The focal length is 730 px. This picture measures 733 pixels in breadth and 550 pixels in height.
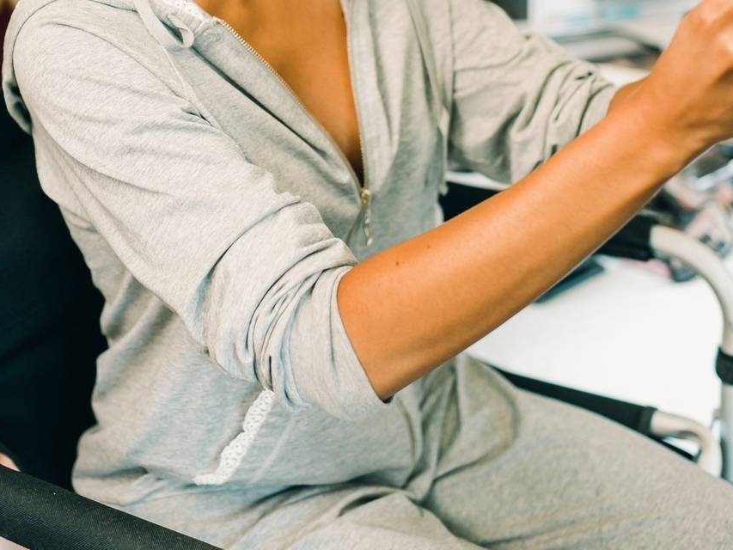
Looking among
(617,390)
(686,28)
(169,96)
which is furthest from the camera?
(617,390)

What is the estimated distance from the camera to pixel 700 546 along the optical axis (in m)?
0.65

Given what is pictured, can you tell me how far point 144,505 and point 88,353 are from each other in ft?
0.60

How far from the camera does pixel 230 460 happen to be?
63cm

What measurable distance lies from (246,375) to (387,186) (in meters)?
0.30

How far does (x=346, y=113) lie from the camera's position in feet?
2.40

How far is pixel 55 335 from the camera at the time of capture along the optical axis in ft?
2.39

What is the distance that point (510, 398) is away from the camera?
83 cm

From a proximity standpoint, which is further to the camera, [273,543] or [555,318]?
[555,318]

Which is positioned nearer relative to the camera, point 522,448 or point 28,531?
point 28,531

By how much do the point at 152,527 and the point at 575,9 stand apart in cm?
152

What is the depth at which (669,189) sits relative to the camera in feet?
4.57

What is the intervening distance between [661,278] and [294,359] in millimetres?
1144

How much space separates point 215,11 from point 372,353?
0.35 m

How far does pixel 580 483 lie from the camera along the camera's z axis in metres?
0.73

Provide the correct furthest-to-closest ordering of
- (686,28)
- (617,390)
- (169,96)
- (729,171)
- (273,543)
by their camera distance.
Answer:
(729,171) > (617,390) > (273,543) > (169,96) > (686,28)

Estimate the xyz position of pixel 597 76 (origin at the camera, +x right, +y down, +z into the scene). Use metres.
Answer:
(0.25, -0.21, 0.77)

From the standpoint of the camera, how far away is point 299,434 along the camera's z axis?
646 millimetres

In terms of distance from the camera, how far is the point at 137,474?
696 mm

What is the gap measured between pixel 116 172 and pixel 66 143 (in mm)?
51

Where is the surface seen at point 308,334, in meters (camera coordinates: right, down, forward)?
(-0.04, 0.04, 0.47)

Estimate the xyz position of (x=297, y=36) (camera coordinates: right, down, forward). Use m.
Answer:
(-0.07, -0.23, 0.71)
